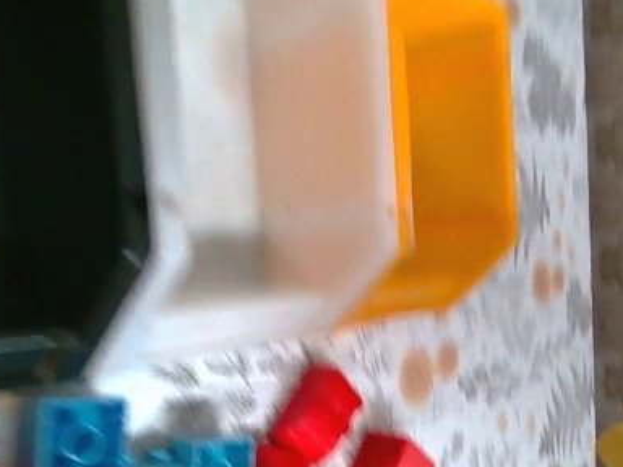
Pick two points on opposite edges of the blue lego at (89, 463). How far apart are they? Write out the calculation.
Actual size ≈ 3.2 cm
Edge pixels: (34, 463), (125, 463)
Apparent size = 125 − 34 = 91 px
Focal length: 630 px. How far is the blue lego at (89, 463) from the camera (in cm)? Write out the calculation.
Distance = focal length × actual size ÷ apparent size = 630 × 3.2 ÷ 91 = 22.2 cm
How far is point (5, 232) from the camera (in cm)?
21.7
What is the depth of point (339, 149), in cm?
27.9
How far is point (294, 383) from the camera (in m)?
0.337
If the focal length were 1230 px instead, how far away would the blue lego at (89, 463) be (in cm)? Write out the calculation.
Distance = focal length × actual size ÷ apparent size = 1230 × 3.2 ÷ 91 = 43.3 cm
